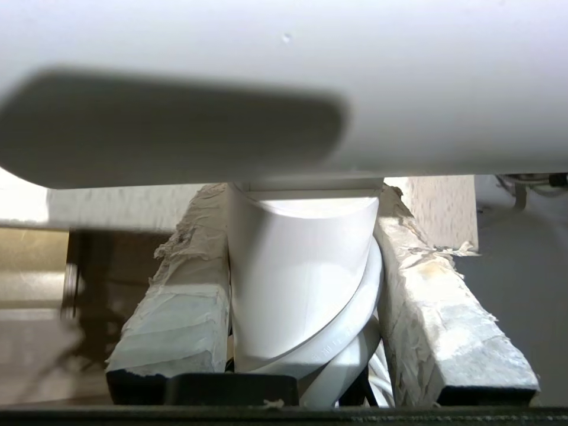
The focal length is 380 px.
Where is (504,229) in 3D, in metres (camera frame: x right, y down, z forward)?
(0.544, 0.041, 0.952)

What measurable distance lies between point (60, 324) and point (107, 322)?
81mm

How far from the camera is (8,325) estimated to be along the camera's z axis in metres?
0.622

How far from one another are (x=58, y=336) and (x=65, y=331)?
0.048 ft

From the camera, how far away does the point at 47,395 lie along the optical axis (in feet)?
2.108

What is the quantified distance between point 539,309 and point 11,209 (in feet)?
3.808

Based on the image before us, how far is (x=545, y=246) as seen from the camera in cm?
96.4

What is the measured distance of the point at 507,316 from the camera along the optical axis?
3.391ft

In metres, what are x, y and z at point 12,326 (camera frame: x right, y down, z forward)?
(-0.467, 0.195, 0.622)

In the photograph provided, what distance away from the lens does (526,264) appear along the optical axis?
0.984 m

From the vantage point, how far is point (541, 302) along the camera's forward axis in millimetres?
992

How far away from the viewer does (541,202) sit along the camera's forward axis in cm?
90.8

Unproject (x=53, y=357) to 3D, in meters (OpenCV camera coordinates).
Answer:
(-0.412, 0.257, 0.650)

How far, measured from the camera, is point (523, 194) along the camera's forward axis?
87.5 cm

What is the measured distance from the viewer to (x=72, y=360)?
66.6cm
